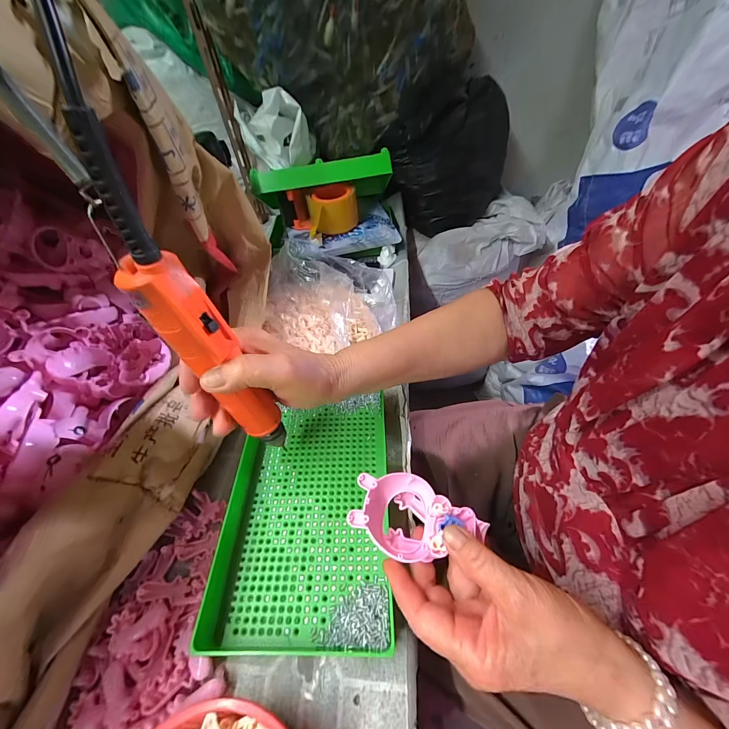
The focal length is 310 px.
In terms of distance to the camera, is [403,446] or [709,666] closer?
[709,666]

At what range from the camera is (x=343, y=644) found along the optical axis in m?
0.23

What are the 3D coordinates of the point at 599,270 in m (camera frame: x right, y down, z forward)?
(0.190, -0.076, 0.251)

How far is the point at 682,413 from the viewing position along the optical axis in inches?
7.52

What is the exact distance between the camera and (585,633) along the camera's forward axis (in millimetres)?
175

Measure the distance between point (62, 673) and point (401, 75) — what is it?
780mm

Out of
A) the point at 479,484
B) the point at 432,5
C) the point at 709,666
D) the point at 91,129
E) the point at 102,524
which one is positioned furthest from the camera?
the point at 432,5

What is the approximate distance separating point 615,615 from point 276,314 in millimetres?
468

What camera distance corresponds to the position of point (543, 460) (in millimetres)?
327

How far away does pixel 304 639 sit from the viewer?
0.788 ft

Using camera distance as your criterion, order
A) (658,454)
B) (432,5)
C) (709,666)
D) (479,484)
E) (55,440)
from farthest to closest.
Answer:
(432,5)
(479,484)
(55,440)
(658,454)
(709,666)

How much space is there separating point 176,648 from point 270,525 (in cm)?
10.3

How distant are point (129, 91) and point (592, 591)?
53.8cm

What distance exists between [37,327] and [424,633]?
525mm

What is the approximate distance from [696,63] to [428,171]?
0.45 metres

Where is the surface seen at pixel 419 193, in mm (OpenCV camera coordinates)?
(112, -349, 633)

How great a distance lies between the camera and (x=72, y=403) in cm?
34.1

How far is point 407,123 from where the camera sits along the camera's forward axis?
1.773ft

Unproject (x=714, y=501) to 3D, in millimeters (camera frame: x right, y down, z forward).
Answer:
(202, 79, 179)

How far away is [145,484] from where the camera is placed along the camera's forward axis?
285 mm

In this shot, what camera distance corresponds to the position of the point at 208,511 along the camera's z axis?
0.999 feet

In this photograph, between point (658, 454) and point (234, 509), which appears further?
point (234, 509)

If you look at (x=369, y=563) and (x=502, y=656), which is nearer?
(x=502, y=656)
